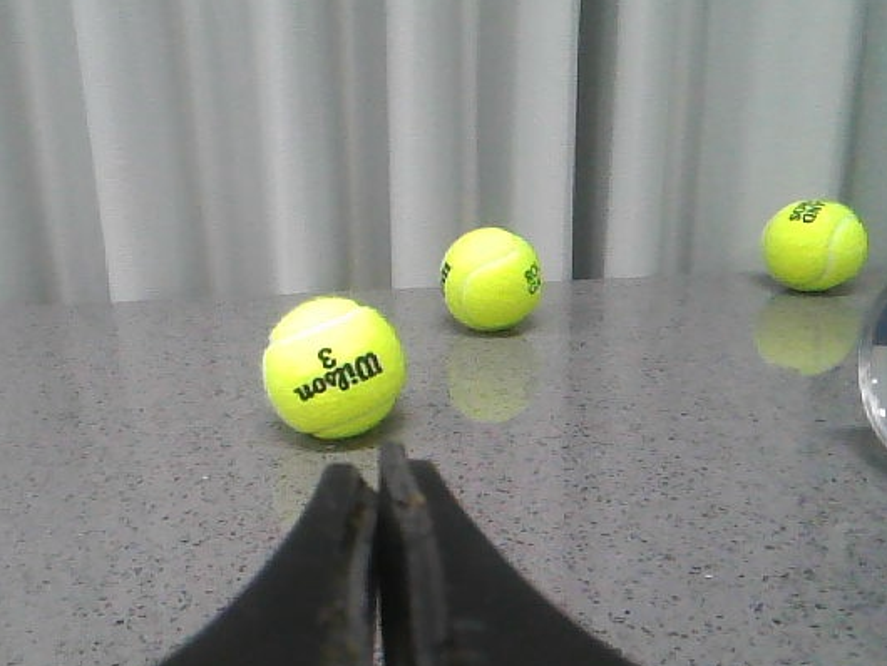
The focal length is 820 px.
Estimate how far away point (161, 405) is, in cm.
45.0
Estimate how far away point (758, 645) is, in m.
0.25
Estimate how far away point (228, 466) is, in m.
0.38
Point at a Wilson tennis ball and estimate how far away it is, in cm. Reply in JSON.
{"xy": [814, 240], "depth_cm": 57.2}
